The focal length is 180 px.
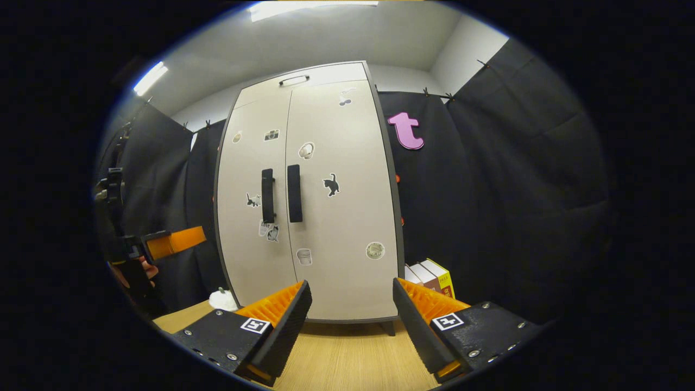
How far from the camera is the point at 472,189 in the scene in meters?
0.781

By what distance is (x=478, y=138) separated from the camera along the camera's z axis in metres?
0.706

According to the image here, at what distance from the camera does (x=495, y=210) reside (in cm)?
63.2

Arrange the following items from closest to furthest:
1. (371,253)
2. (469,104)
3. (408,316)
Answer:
(408,316) < (371,253) < (469,104)

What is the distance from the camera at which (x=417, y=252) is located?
800 mm

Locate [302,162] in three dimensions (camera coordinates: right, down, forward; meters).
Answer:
(-0.116, -0.108, 0.420)

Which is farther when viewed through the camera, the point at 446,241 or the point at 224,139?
the point at 446,241

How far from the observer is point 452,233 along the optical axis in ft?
2.545

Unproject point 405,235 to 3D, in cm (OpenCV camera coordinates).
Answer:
(28.8, 20.6, 82.2)

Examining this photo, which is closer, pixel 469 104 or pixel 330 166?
pixel 330 166

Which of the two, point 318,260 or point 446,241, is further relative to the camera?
point 446,241

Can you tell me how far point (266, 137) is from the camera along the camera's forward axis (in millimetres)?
441

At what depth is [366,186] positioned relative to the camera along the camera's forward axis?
1.338 ft

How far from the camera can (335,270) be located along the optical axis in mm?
394

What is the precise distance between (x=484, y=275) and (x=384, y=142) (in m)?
0.913

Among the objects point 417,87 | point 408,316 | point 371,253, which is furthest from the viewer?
point 417,87

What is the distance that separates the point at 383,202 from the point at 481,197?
2.289ft

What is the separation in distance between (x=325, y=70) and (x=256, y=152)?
17.24 inches

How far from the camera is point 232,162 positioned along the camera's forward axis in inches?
17.30

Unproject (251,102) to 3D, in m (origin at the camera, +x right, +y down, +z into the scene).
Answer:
(-0.363, -0.412, 0.474)

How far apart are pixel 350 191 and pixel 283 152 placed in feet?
0.709

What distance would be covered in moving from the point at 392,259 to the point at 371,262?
0.053m

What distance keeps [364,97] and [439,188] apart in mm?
644
